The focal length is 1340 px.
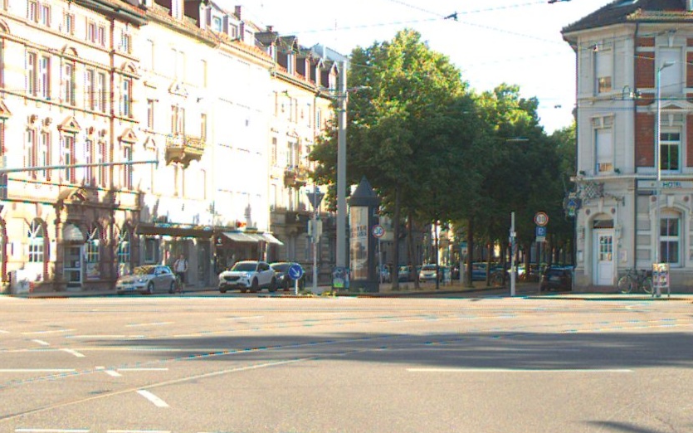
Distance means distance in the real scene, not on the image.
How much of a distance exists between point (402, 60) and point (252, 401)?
192 feet

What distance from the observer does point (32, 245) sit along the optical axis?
65.7m

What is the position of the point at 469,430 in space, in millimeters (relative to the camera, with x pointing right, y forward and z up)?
(1039, 11262, -1719)

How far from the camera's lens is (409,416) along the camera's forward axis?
1208cm

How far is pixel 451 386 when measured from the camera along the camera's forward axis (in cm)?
1469

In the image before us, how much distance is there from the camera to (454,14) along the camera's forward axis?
23828 millimetres

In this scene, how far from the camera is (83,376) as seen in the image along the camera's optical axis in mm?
15333

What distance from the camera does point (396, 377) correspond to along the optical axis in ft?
51.5

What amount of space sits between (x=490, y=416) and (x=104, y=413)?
3.46 m

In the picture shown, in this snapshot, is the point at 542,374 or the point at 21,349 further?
the point at 21,349

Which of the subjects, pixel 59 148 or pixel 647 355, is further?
pixel 59 148

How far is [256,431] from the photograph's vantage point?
35.6 ft

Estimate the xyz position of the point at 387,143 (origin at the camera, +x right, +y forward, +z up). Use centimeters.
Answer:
(206, 6635, 344)

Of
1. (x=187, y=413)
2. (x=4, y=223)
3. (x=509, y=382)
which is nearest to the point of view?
(x=187, y=413)

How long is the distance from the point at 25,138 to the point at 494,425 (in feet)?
183

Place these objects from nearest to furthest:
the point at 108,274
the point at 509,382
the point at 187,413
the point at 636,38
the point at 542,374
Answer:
1. the point at 187,413
2. the point at 509,382
3. the point at 542,374
4. the point at 636,38
5. the point at 108,274

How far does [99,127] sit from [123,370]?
57.1 meters

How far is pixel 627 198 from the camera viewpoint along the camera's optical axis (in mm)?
57877

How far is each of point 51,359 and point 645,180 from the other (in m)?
43.6

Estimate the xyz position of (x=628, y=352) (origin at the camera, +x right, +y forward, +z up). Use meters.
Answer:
(4.17, 19.73, -1.91)

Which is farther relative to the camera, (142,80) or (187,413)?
(142,80)

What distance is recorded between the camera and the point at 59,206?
67441 mm

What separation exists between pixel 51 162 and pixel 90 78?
6445 mm
